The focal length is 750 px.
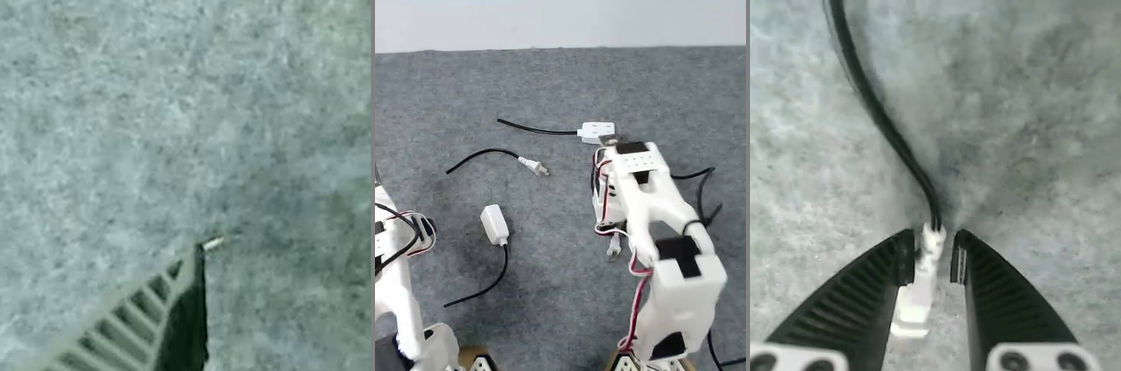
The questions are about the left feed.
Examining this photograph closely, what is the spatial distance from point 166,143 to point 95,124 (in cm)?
1.2

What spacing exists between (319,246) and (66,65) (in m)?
0.051

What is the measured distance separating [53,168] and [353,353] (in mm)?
59

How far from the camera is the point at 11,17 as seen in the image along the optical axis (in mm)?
124

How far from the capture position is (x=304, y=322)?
0.125 meters

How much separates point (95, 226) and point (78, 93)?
0.022 metres

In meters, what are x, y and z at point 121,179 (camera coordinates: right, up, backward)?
(-0.010, 0.001, -0.126)

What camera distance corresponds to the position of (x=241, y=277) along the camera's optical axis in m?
0.126

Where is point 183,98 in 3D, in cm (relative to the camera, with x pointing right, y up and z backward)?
(0.0, 1.4, -12.3)

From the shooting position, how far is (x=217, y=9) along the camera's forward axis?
0.120 meters

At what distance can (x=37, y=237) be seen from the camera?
129 millimetres

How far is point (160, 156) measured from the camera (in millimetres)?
125

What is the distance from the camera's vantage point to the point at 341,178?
122mm

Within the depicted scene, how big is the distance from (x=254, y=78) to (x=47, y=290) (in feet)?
0.161

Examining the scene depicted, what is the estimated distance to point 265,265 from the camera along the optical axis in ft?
0.410

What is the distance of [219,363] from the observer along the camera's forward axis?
0.128m

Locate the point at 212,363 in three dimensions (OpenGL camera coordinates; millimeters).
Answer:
(5, -30, -128)
